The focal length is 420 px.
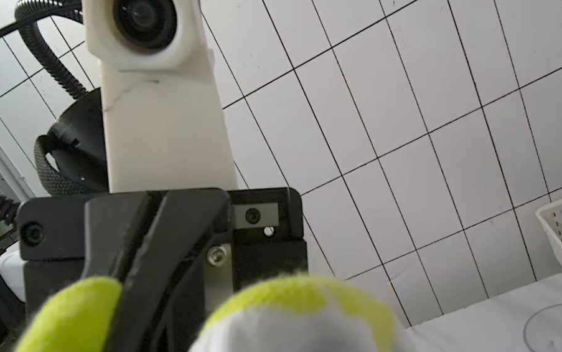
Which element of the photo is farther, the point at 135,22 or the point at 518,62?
the point at 518,62

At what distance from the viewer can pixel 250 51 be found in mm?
623

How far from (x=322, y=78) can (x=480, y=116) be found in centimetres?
24.3

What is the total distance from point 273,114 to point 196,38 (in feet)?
1.669

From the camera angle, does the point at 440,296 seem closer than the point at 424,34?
No

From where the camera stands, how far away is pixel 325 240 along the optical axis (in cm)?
70.6

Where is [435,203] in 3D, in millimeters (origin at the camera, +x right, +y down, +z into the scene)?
(253, 43, 666)

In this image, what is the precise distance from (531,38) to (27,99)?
0.763 m

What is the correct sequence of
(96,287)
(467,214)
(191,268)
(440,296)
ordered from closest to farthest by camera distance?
(96,287) → (191,268) → (467,214) → (440,296)

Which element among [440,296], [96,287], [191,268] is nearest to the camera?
[96,287]

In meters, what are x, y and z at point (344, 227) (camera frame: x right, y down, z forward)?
(0.108, 0.083, 0.696)

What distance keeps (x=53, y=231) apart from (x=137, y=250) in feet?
0.193

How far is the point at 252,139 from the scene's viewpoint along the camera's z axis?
26.19 inches

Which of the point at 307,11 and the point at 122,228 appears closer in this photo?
the point at 122,228

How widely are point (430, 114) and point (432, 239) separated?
197mm

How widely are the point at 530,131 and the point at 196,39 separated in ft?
2.043

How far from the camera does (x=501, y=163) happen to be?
2.083 ft

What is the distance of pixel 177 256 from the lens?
10.7cm

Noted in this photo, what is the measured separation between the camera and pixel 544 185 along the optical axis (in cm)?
63.9

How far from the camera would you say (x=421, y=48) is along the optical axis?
1.958 ft

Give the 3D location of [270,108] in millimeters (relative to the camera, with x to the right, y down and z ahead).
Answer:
(-15, -94, 647)

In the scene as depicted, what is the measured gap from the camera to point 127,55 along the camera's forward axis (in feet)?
0.454

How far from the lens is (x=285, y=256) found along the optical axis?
14.4 centimetres
